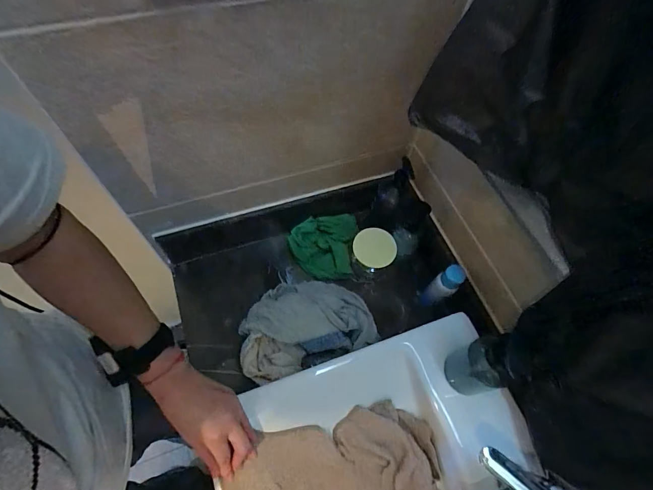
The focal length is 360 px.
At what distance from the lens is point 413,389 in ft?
1.869

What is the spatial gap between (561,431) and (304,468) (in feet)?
1.125

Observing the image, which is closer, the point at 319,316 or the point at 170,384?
the point at 170,384

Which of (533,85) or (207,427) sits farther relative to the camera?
(207,427)

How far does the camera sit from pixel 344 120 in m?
0.600

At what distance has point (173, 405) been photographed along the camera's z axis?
0.422 metres

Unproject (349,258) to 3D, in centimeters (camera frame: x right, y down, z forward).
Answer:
(4.7, 2.7, 73.1)

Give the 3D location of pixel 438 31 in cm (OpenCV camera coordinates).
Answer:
(15.7, -30.0, 50.4)

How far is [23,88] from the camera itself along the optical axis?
0.371m

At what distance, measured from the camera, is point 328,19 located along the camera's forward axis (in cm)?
43.4

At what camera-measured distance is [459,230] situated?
66.0 centimetres

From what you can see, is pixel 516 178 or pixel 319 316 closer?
pixel 516 178

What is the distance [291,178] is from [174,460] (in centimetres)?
104.9

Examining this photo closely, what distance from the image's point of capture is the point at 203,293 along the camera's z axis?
0.725 meters

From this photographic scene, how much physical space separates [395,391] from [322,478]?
165 millimetres

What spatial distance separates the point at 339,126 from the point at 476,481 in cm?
56.8

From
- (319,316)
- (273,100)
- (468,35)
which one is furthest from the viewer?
(319,316)

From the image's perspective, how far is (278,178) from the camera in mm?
650

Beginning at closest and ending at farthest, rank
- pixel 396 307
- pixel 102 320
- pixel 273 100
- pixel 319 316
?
pixel 102 320 → pixel 273 100 → pixel 319 316 → pixel 396 307

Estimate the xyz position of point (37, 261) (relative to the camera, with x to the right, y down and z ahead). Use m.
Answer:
(-0.277, 0.016, 0.345)

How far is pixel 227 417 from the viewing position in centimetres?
43.4

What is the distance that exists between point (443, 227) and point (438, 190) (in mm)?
109

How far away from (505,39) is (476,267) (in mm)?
424
